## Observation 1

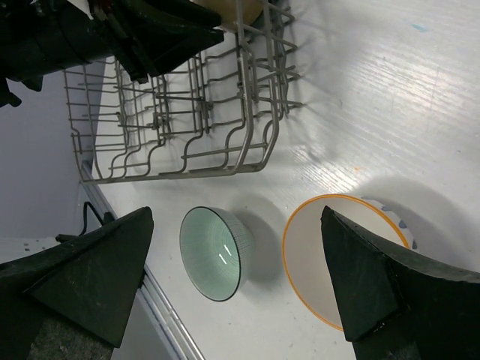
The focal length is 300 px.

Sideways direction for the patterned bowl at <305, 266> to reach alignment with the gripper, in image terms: left.
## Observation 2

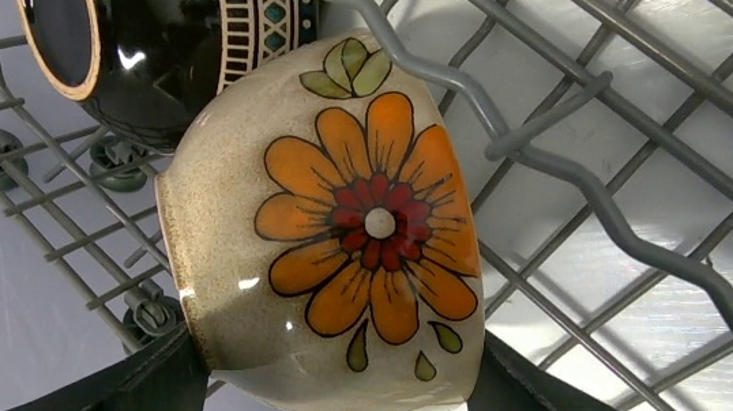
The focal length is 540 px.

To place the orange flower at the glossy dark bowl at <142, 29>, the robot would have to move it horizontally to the left in the image.
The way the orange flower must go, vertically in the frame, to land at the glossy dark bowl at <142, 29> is up.
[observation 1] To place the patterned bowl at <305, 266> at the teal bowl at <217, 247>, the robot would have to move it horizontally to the left in the image.
